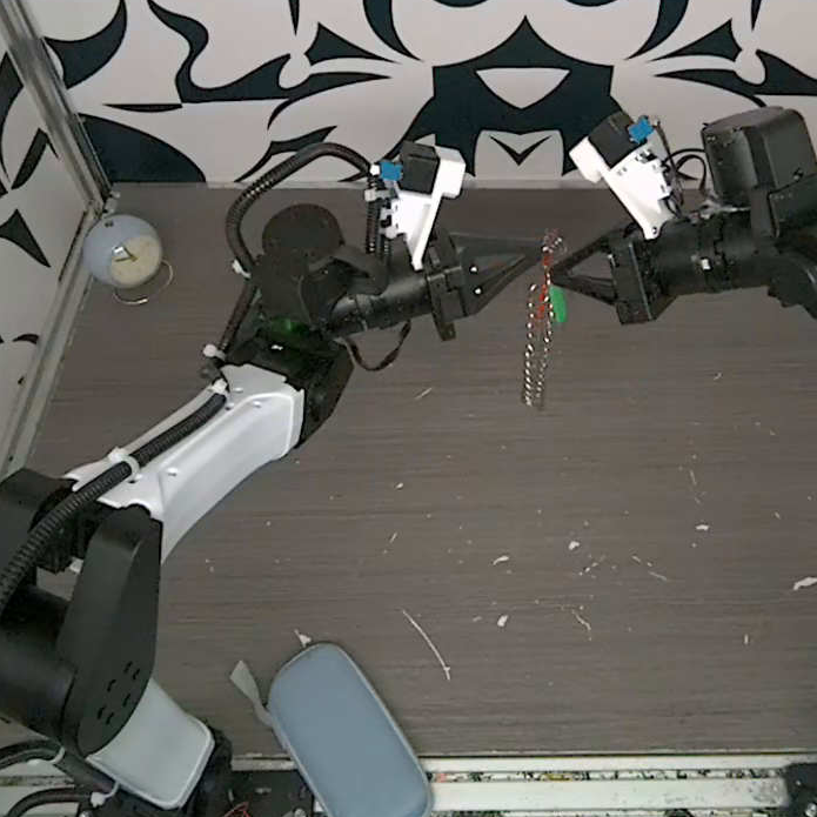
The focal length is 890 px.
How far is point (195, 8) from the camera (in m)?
1.07
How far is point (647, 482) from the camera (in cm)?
96.1
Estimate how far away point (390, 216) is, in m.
0.69
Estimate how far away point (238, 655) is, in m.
0.82
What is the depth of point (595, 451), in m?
0.98
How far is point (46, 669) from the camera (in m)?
0.45
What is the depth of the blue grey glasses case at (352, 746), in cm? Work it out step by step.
Opposite edges: (310, 768), (394, 723)
True span ~ 7.8 cm
Span in pixels = sqrt((394 - 310)**2 + (768 - 723)**2) = 95 px
Distance = focal length * true span / span in pixels = 890 * 7.8 / 95 = 73.1 cm
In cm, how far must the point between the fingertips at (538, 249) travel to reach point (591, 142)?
11.4
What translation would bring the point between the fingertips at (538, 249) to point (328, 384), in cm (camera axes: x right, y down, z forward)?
-16.2, 10.3, -7.5
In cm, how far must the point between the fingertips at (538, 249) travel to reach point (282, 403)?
24.9
